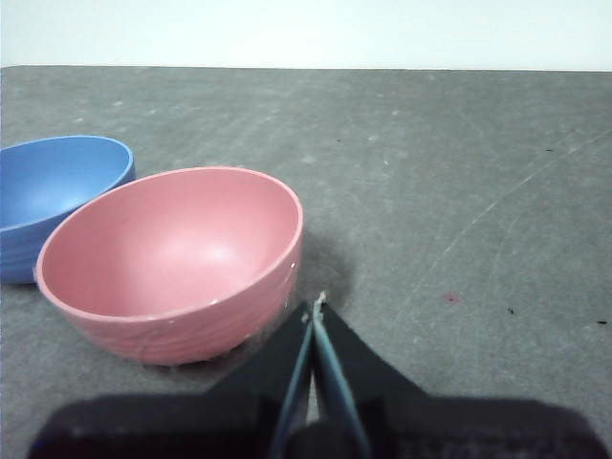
**Does the red bowl near <177, 263> measure less than 200 millimetres from side to side? True or false?**
True.

